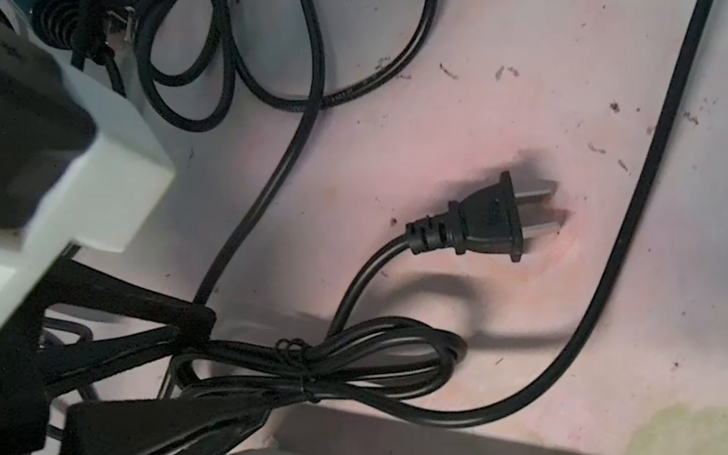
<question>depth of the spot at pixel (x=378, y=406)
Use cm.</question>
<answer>roughly 20.1 cm</answer>
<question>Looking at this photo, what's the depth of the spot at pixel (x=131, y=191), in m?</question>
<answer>roughly 0.151 m</answer>
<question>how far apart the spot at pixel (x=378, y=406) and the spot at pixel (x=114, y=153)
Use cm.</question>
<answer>roughly 11.0 cm</answer>
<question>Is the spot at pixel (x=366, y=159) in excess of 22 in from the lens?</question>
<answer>no</answer>
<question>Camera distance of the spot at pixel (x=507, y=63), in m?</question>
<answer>roughly 0.218 m</answer>
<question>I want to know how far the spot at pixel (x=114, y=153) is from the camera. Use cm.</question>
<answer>roughly 14.5 cm</answer>
